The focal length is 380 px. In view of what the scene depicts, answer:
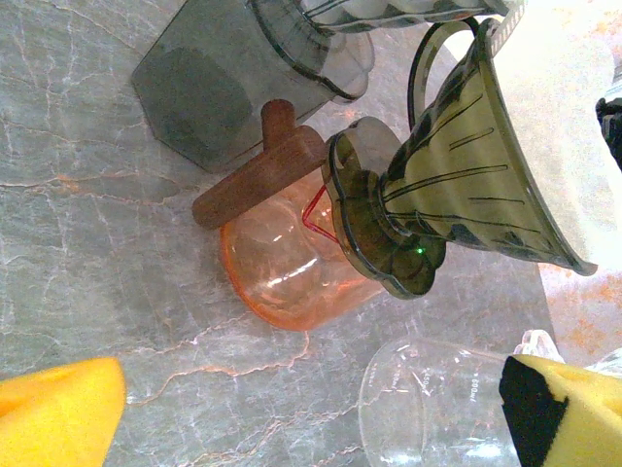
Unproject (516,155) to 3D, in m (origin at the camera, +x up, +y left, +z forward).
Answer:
(0.024, -0.064, 0.114)

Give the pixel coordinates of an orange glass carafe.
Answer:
[283, 264]

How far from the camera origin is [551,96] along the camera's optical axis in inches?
4.52

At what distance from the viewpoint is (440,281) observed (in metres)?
0.415

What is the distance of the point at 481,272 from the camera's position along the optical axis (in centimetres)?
50.8

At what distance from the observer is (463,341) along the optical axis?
41.3 centimetres

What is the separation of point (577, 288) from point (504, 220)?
2.459 ft

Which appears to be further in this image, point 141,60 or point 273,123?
point 141,60

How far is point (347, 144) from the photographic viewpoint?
7.09 inches

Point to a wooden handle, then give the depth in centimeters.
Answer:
[258, 175], 17.5 centimeters

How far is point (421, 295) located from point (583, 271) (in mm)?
71

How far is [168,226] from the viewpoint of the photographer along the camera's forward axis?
20.7 cm

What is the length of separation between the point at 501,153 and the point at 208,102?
13.6 cm

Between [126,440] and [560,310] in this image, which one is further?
[560,310]

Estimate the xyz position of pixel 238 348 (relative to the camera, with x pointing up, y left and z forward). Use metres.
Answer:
(-0.065, 0.038, 0.216)

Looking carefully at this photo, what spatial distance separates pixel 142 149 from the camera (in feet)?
0.686

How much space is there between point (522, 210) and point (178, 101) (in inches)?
6.57

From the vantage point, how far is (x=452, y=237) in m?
0.160

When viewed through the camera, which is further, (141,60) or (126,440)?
(141,60)
